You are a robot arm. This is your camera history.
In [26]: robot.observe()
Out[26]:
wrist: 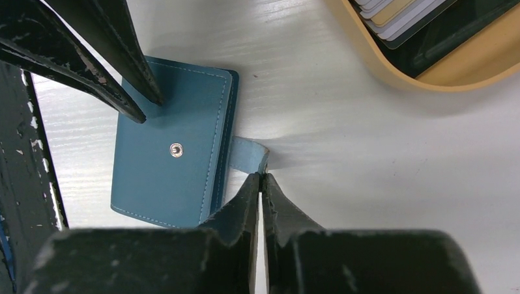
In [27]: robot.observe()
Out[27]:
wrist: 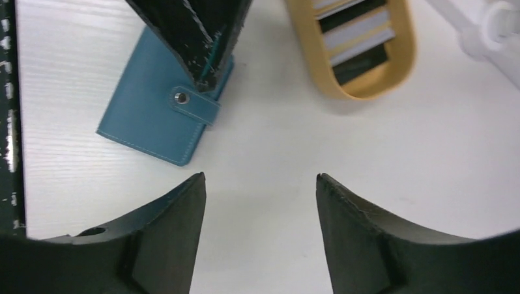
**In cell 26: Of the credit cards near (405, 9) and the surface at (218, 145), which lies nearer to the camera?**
That's the credit cards near (405, 9).

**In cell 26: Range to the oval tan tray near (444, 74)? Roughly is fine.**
Looks like 150 mm.

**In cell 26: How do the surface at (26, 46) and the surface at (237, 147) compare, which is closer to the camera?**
The nearer one is the surface at (26, 46).

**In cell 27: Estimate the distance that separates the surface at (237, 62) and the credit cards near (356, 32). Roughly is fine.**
Around 118 mm.

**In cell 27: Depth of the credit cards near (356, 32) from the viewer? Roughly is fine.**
267 mm or so.

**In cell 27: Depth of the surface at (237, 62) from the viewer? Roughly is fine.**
That's 259 mm.

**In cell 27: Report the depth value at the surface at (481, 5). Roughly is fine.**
Close to 314 mm.

